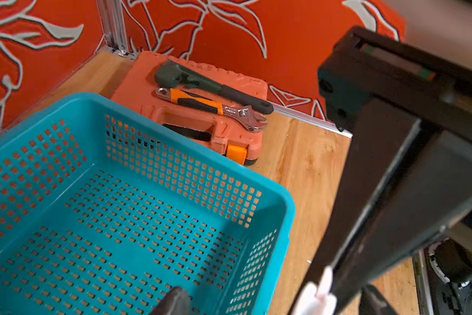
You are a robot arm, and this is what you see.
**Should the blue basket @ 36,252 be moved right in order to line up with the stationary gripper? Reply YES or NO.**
YES

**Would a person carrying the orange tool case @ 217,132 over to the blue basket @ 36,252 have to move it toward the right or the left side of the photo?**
Left

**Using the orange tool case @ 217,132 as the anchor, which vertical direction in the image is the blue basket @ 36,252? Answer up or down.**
Down

